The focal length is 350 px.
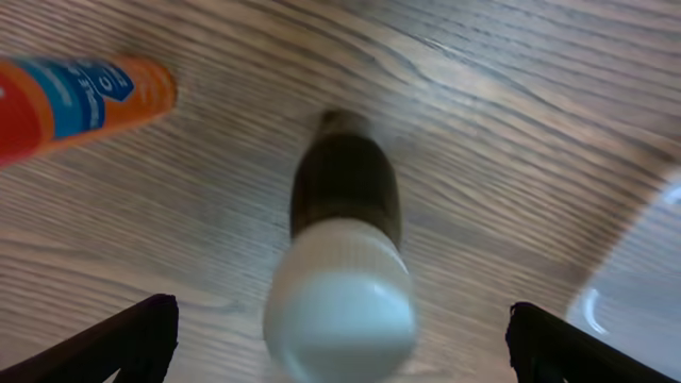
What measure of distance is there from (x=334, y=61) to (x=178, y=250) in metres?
0.129

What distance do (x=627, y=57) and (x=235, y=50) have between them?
0.548 feet

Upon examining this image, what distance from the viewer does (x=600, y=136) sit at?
0.156m

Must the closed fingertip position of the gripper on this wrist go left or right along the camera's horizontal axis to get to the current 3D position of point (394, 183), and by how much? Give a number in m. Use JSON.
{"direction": "right", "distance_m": 0.026}

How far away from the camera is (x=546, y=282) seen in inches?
7.27

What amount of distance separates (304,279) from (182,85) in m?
0.132

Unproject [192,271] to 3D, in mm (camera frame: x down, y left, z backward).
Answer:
(44, 83, -191)

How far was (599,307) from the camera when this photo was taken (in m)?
0.189

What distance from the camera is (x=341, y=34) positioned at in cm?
14.6

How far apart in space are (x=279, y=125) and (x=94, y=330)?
0.363 ft

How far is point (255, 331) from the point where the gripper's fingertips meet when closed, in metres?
0.130

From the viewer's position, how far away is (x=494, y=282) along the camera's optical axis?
0.186 m

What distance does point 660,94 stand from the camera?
14.9 cm

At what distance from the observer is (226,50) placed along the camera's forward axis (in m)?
0.150

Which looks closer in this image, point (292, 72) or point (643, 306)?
point (292, 72)

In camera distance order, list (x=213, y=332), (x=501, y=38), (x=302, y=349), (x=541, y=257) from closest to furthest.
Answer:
(x=302, y=349) < (x=501, y=38) < (x=541, y=257) < (x=213, y=332)

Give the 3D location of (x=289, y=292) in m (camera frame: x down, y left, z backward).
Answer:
(0.018, 0.009, -0.062)

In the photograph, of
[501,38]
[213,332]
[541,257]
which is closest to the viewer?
[501,38]

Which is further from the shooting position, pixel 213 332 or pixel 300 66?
pixel 213 332

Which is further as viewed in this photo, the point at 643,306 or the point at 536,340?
the point at 643,306

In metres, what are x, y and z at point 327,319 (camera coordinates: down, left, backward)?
(0.022, 0.003, -0.060)

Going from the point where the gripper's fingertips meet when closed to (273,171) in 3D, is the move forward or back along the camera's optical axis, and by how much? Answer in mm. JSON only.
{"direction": "forward", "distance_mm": 74}

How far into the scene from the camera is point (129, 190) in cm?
17.6

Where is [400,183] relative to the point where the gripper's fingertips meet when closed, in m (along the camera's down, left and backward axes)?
(-0.038, -0.030, -0.073)

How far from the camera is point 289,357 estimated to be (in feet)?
0.210

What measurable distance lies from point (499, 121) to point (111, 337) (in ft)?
0.521

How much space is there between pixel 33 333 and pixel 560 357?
282mm
